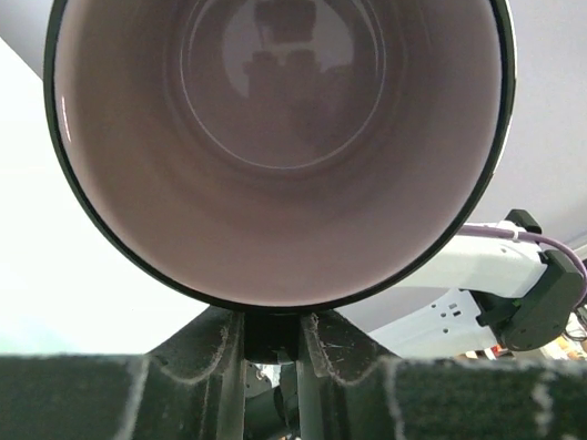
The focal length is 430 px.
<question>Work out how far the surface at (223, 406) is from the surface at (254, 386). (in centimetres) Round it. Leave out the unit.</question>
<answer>60</answer>
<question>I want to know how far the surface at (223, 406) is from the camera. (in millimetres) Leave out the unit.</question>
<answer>63</answer>
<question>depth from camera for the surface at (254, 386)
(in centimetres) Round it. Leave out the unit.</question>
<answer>62</answer>
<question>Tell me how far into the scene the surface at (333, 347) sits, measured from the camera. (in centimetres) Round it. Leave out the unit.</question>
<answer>8</answer>
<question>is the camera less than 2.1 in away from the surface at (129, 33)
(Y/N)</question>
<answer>N</answer>
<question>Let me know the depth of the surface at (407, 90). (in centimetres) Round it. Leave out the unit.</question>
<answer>13</answer>
